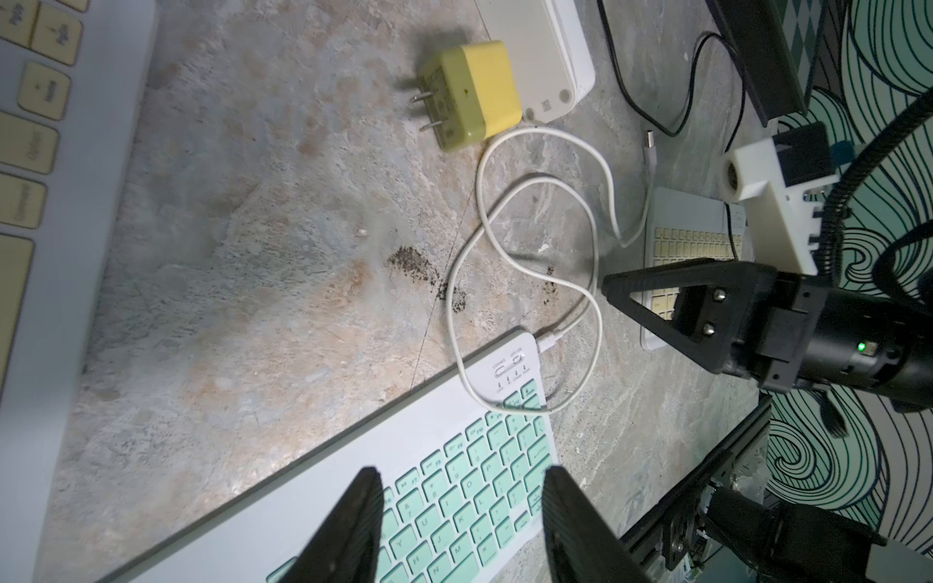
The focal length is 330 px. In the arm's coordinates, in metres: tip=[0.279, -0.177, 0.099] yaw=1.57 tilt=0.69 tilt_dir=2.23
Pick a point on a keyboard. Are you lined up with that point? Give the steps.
Keyboard: at (461, 460)
Where the gripper would land if lowered straight down: (363, 388)
Gap right in the image: about 0.061 m
Gap up in the image: about -0.055 m
Image right, in the arm's axes = (cos(yaw), sin(yaw)) = (cos(1.57), sin(1.57)) = (0.001, 1.000)
Image up, in the arm's axes = (-sin(yaw), cos(yaw)) = (-1.000, 0.001)
Move = gap right * image right + gap up * image up = 0.061 * (0.001, 1.000) + (-0.055) * (-1.000, 0.001) = (0.055, 0.061) m
Target = tip + move = (0.279, -0.177) + (0.055, 0.061) = (0.334, -0.116) m
Distance to move = sqrt(0.055^2 + 0.061^2) = 0.082 m
Lined up (within 0.02 m)? 0.082 >= 0.02, so no
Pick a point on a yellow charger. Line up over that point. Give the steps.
Yellow charger: at (468, 94)
Where the gripper would land if lowered straight down: (363, 388)
Gap right in the image: about 0.047 m
Gap up in the image: about 0.141 m
Image right, in the arm's axes = (cos(yaw), sin(yaw)) = (cos(1.57), sin(1.57)) = (0.001, 1.000)
Image up, in the arm's axes = (-sin(yaw), cos(yaw)) = (-1.000, 0.001)
Move = gap right * image right + gap up * image up = 0.047 * (0.001, 1.000) + 0.141 * (-1.000, 0.001) = (-0.141, 0.047) m
Target = tip + move = (0.279, -0.177) + (-0.141, 0.047) = (0.138, -0.130) m
Distance to move = sqrt((-0.141)^2 + 0.047^2) = 0.149 m
Lined up already (within 0.02 m)? 0.149 >= 0.02, so no
